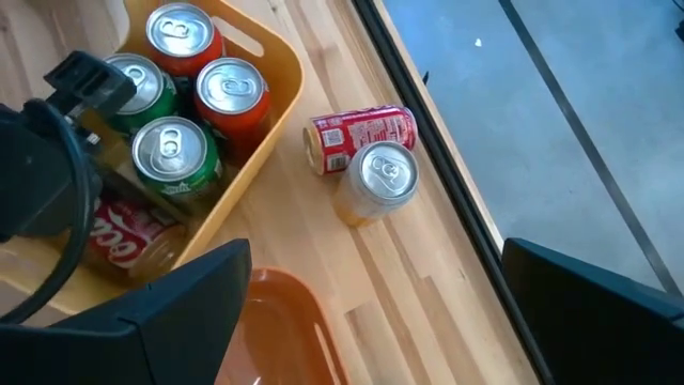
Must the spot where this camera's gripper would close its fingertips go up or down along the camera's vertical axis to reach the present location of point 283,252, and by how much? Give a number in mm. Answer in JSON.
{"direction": "down", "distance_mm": 49}

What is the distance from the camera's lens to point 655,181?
168.1 cm

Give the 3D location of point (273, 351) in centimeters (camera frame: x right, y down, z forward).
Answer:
(-7.8, 16.3, 35.6)

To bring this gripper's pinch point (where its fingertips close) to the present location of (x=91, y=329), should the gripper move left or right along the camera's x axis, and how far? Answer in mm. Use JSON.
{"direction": "left", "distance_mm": 52}

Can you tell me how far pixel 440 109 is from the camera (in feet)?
5.002

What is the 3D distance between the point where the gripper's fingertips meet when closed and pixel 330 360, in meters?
0.229

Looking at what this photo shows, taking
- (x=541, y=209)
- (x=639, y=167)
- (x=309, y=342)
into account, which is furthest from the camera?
(x=639, y=167)

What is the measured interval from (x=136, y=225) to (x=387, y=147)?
0.236 metres

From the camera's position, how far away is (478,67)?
5.361 ft

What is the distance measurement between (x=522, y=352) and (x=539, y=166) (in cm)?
135.0

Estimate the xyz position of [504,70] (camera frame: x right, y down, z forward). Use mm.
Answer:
(755, -596, 1665)

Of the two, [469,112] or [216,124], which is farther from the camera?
[469,112]

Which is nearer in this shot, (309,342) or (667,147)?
(309,342)

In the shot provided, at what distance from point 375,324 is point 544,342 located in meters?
0.324

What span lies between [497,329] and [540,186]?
1313 mm

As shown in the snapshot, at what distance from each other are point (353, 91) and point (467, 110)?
1237mm

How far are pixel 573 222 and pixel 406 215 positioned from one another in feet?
4.676

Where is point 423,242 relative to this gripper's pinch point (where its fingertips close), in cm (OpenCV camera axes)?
(8.2, 4.2, 31.9)

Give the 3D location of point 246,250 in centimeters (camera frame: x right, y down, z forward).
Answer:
(-3.0, 1.7, 10.2)

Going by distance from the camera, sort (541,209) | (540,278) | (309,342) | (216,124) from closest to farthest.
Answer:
1. (540,278)
2. (216,124)
3. (309,342)
4. (541,209)

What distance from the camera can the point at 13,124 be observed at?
0.661ft

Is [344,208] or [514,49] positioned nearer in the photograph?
[344,208]

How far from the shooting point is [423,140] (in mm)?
463

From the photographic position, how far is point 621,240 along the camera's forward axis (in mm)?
1549

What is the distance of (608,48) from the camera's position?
1856 mm

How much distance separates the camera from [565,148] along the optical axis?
1.618m

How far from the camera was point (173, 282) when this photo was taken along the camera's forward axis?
0.240 ft
